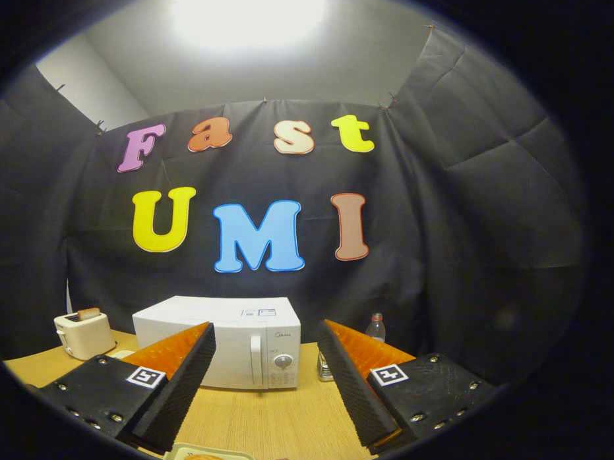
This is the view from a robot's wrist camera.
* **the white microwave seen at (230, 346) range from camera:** 0.370 metres
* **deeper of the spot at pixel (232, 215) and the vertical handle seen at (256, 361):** The spot at pixel (232, 215)
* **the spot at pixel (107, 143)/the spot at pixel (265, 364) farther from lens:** The spot at pixel (107, 143)
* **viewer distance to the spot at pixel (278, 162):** 0.863 metres
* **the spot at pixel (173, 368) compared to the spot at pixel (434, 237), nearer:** The spot at pixel (173, 368)
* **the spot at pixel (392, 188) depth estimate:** 0.864 metres
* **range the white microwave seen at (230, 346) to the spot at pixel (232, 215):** 0.573 metres
